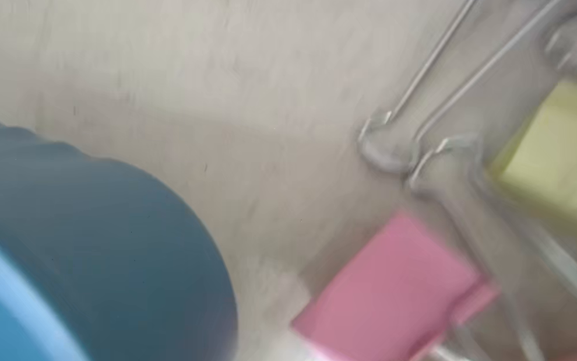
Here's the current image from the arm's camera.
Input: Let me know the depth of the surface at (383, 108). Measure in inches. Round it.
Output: 6
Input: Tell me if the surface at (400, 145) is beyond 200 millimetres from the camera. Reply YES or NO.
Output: NO.
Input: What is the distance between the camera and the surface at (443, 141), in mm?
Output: 150
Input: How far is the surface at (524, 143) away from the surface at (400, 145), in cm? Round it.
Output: 3
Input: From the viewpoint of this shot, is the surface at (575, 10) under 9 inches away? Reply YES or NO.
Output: YES.
